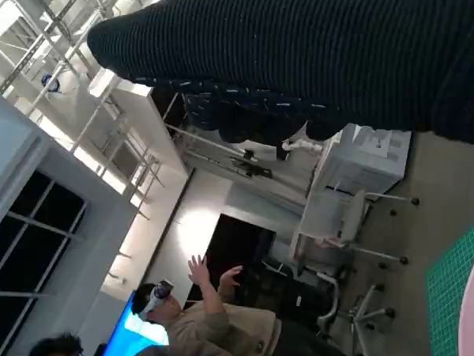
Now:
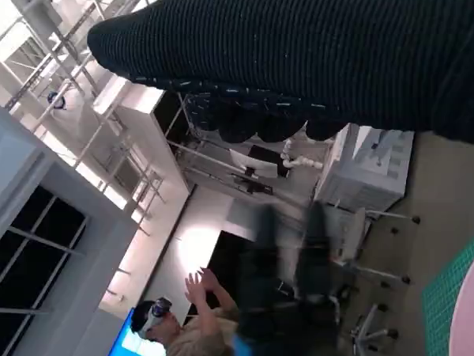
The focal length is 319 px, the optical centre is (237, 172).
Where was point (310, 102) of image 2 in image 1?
on the gripper
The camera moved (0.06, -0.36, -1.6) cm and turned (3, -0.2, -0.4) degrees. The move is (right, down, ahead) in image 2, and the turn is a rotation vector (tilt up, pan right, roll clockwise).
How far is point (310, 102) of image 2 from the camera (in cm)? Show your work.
Match in image 1: it moves with the camera, so can't triangulate
Estimated depth ≈ 8.6 cm
